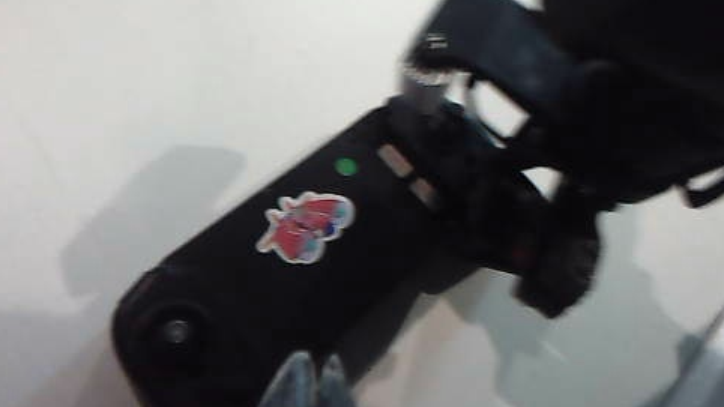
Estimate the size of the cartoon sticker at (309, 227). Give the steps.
True span ≈ 3.8 cm
Opposite edges: (265, 214), (338, 236)
Apparent span = √((338 − 265)² + (236 − 214)²) = 76 px
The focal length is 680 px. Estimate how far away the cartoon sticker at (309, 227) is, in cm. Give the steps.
Depth = focal length × true span / apparent span = 680 × 3.8 / 76 = 34.0 cm
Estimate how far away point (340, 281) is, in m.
0.331
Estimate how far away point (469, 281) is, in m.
0.385
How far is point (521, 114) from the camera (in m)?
0.452
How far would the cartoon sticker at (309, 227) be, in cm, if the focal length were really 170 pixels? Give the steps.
Depth = focal length × true span / apparent span = 170 × 3.8 / 76 = 8.5 cm
